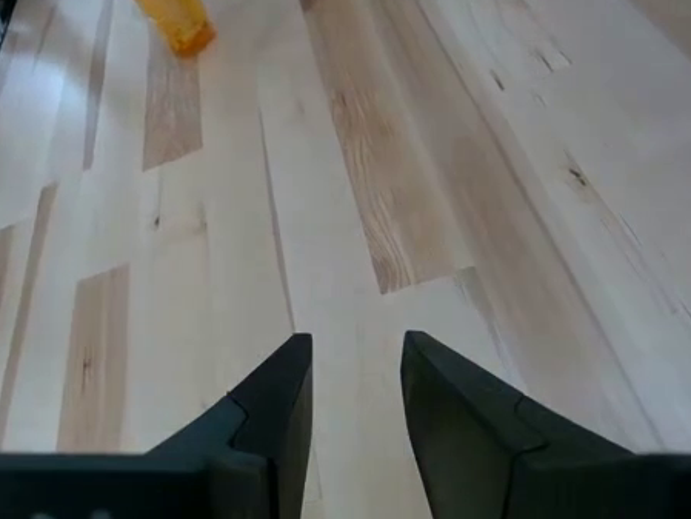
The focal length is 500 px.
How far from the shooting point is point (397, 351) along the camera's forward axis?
0.712 feet

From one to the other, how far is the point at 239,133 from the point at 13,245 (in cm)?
17.8

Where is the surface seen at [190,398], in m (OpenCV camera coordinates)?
(-0.074, 0.066, 0.232)

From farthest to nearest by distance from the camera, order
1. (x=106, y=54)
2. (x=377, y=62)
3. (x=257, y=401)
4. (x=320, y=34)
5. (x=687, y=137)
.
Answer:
(x=106, y=54) > (x=320, y=34) > (x=377, y=62) > (x=687, y=137) > (x=257, y=401)

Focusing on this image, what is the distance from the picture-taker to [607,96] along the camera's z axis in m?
0.26

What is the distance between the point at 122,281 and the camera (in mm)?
285

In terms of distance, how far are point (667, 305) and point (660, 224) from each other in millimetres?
38

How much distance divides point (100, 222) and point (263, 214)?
0.12 metres

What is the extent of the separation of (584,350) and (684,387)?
0.107 feet

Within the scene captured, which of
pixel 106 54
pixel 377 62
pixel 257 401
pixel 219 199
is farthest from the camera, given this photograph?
pixel 106 54

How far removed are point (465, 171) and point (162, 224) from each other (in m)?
0.18

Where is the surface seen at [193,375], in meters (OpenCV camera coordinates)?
(-0.074, 0.056, 0.238)

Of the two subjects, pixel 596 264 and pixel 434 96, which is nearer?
pixel 596 264

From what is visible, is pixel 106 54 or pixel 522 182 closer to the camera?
pixel 522 182

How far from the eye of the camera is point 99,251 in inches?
11.95

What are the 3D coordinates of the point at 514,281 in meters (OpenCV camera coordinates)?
(0.072, 0.009, 0.220)

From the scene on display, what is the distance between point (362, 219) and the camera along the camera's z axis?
260 mm

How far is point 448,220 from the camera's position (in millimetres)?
245

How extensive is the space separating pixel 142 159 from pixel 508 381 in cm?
27.5

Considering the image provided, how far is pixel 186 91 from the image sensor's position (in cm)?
36.9

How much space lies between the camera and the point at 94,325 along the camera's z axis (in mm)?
272

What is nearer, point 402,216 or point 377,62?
point 402,216

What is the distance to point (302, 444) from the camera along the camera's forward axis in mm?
84
